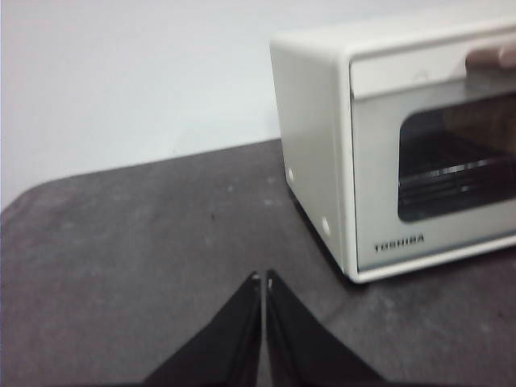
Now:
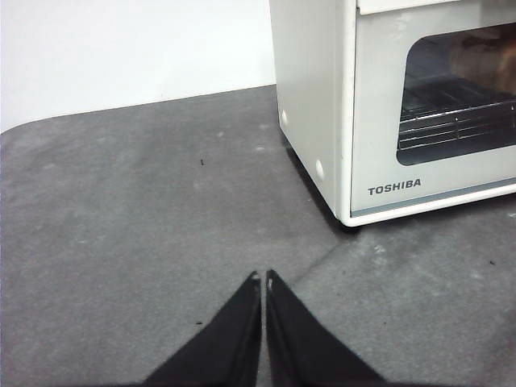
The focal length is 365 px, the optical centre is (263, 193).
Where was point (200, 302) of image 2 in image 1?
hidden
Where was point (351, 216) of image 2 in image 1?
[359, 272]
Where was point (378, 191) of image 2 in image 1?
[383, 248]
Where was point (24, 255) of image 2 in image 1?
[43, 317]
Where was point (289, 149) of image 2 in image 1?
[295, 202]
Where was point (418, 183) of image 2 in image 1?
[421, 239]
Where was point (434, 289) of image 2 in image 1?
[445, 344]
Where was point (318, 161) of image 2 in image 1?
[324, 219]
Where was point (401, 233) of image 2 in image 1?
[409, 287]
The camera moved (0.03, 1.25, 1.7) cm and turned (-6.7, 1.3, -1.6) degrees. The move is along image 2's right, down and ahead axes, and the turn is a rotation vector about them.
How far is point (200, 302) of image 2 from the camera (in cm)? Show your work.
Match in image 1: hidden, so can't triangulate
Estimated depth ≈ 26.9 cm
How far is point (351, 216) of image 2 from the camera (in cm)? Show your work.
Match in image 1: (359, 272)
Lens distortion: small
Without the rotation = (359, 272) rotated by (6.7, -1.3, 1.6) degrees = (347, 230)
Shift in y = 230 - 216 = 14 px
Pixels from centre = 230 - 193 = 37 px
Depth = (focal length × move down - pixels from centre × move ahead) / shift = (365 × 1.25 - 37 × 1.7) / 14 = (456.25 - 62.9) / 14 = 393.35 / 14 = 28.1 cm
